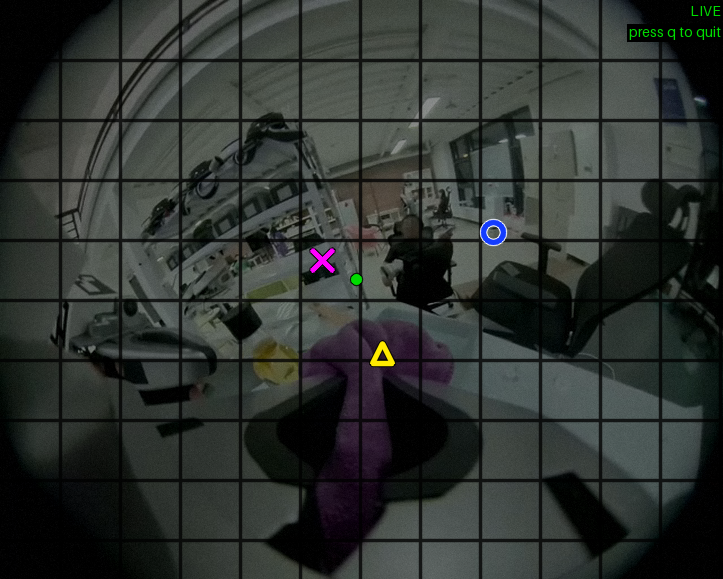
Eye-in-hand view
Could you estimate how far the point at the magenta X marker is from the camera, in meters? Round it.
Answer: 1.1 m.
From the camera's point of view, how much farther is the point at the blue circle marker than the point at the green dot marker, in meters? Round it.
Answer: 1.3 m.
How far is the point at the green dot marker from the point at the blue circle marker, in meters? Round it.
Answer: 3.2 m.
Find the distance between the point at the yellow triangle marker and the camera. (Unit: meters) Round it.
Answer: 0.1 m.
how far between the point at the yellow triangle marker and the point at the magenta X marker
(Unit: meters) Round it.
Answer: 1.1 m.
